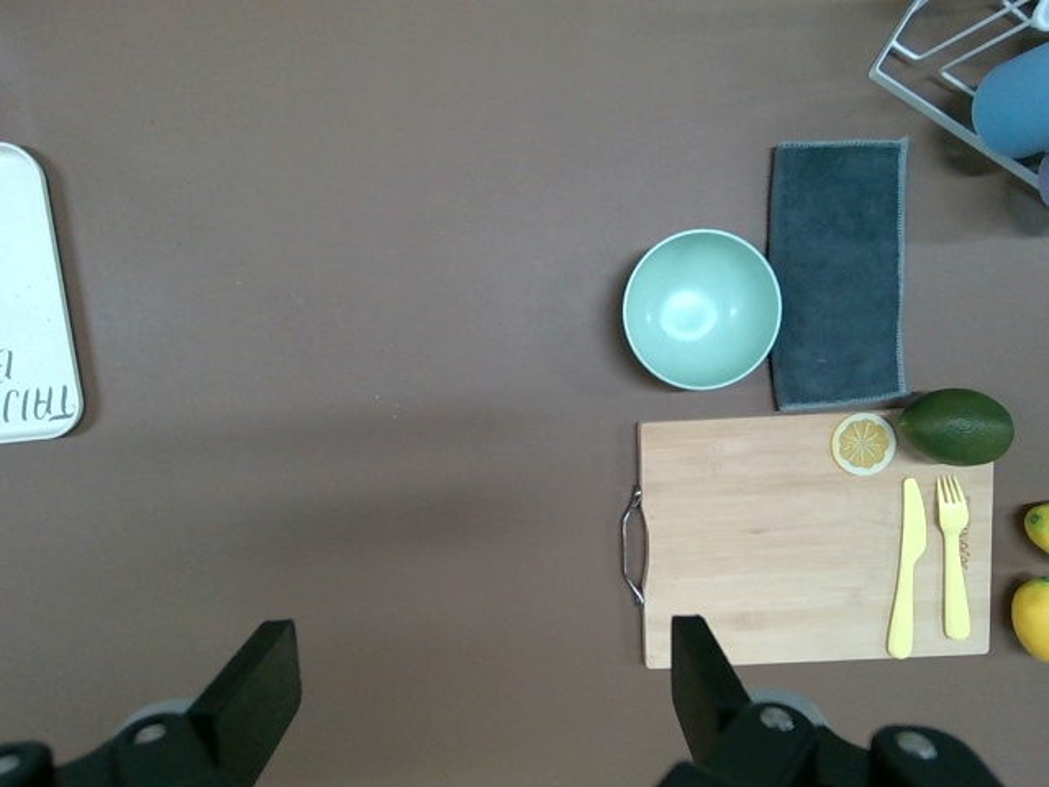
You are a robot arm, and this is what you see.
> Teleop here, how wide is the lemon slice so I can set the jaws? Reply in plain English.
The lemon slice measures 2.3 in across.
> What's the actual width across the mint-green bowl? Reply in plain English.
For the mint-green bowl, the width is 5.2 in.
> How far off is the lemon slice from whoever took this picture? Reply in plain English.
The depth of the lemon slice is 22.7 in.
